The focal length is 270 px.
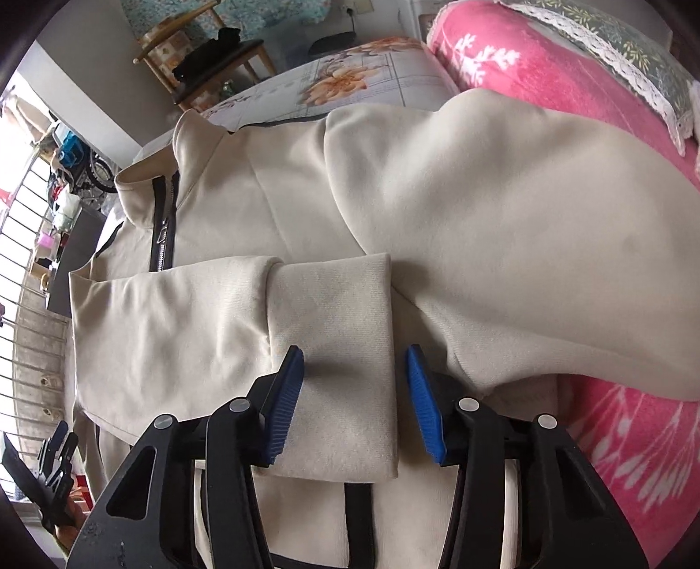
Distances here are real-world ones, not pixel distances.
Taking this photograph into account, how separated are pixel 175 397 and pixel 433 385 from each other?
176 mm

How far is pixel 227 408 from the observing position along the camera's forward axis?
0.236 ft

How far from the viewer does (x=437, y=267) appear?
0.133m

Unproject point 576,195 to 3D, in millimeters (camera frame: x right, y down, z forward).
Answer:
(123, -49, 103)

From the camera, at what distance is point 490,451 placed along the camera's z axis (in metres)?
0.053

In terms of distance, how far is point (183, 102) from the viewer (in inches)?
26.67

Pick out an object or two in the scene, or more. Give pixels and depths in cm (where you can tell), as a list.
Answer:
- sleeve cuff (333,333): 12.5 cm
- pink blanket (571,77)

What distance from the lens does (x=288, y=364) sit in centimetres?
10.2

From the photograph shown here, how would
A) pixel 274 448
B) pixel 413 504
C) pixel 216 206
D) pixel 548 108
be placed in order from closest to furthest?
1. pixel 274 448
2. pixel 413 504
3. pixel 548 108
4. pixel 216 206

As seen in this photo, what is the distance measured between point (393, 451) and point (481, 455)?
0.052 metres

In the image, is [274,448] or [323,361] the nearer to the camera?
[274,448]

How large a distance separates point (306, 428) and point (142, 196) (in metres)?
0.302

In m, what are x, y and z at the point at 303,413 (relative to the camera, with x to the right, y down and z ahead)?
(-0.022, 0.060, 0.114)

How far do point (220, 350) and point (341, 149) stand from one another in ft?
0.557

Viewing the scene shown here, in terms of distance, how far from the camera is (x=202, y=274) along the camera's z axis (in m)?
0.183

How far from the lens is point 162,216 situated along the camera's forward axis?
24.2cm

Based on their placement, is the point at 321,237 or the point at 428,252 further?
the point at 321,237

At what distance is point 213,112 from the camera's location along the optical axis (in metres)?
0.331
